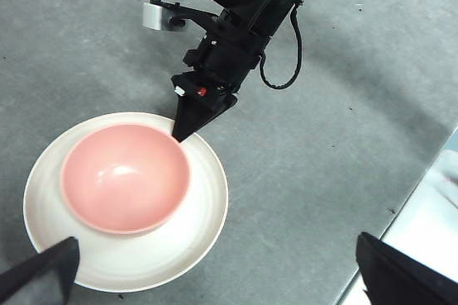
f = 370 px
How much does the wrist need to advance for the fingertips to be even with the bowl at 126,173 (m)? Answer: roughly 0.277 meters
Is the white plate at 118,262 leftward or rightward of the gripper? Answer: left
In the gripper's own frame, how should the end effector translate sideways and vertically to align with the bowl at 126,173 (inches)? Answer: left 4.1 inches and down 3.7 inches
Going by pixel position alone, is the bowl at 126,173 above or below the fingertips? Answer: above
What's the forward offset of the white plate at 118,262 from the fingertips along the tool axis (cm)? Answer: roughly 19.6 centimeters
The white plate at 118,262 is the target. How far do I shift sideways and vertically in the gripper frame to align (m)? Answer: left 0.097 meters and down 0.151 meters
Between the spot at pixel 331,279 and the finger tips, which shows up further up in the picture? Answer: the finger tips
